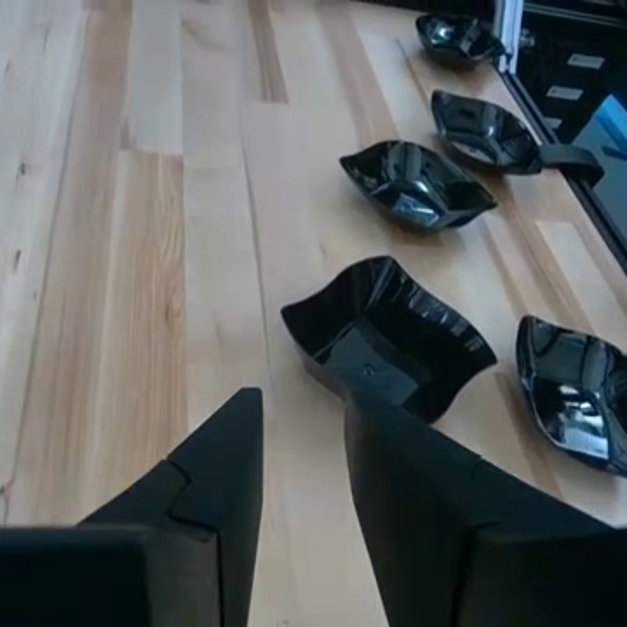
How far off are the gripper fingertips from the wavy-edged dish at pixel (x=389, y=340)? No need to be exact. Estimated at 9 in.
